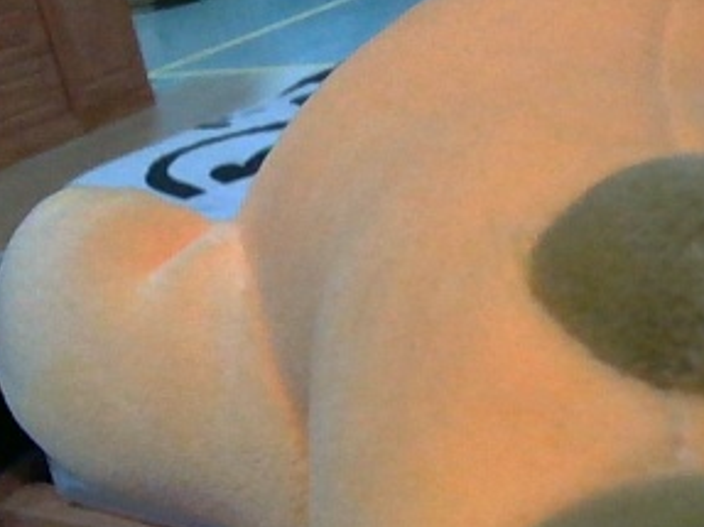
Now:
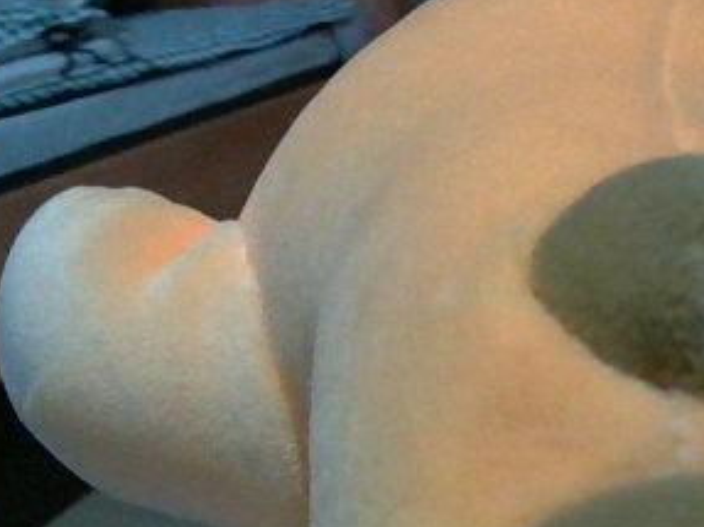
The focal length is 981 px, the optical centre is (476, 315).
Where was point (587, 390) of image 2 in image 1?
moved
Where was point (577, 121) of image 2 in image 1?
moved
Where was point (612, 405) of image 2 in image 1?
moved
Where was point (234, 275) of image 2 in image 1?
moved
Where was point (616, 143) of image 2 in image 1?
moved
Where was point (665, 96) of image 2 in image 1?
moved
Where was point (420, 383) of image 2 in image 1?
moved
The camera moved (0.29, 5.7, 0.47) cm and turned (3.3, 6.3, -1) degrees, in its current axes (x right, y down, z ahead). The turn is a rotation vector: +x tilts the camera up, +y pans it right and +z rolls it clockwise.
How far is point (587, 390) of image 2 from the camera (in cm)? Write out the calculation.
Match in image 1: it moved, so can't triangulate
Depth by eye ≈ 6.3 cm
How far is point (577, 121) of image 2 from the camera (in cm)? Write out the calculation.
Match in image 1: it moved, so can't triangulate
Depth by eye ≈ 8.8 cm
